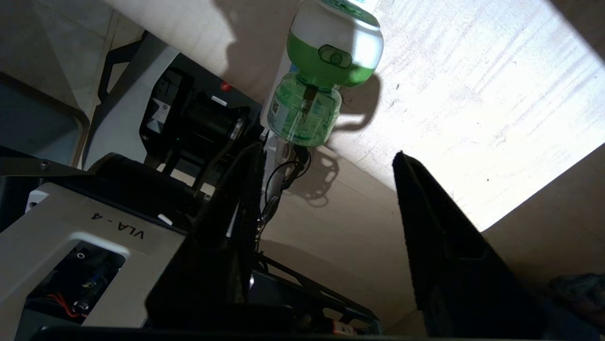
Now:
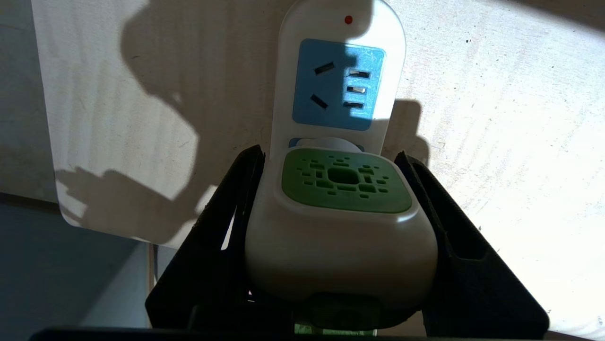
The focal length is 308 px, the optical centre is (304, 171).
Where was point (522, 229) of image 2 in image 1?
[424, 93]
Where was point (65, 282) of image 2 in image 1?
out of view
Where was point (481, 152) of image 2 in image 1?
[415, 19]
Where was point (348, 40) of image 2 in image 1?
out of view
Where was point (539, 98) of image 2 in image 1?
out of view
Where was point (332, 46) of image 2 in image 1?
out of view
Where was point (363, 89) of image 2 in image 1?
out of view
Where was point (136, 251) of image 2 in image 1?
[64, 133]
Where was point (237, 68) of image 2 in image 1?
out of view
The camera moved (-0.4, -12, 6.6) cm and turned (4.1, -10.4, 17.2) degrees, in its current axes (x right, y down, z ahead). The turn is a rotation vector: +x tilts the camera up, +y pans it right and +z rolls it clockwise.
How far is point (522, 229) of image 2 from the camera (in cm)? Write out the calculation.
Same point in image 1: (424, 93)
Lens distortion: small
With the camera's turn undone = (424, 93) rotated by (-4.1, 10.4, -17.2) degrees = (462, 68)
Parallax in y = 68 - 229 = -161 px
Pixels from centre = 68 - 171 = -103 px
Depth = (focal length × move down - pixels from centre × move ahead) / parallax = (308 × (-12) - (-103) × 6.6) / (-161) = (-3696 - (-679.8)) / (-161) = -3016.2 / (-161) = 18.7 cm
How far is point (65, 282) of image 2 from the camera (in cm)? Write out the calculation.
Same point in image 1: out of view, so can't triangulate
Depth by eye ≈ 94.0 cm
